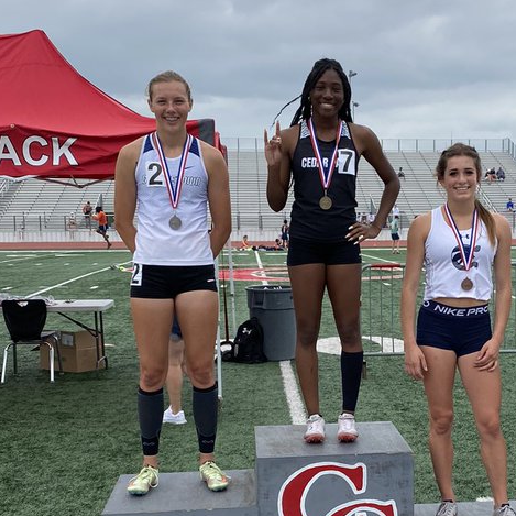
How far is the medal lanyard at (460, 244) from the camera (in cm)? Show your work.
Opposite edges: (444, 204), (468, 271)
Actual size ≈ 32.3 cm
Size in pixels = √((468 - 444)² + (271 - 204)²) = 71 px
Focal length ≈ 870 px
Depth = focal length · actual size / size in pixels = 870 · 32.3 / 71 = 395.8 cm
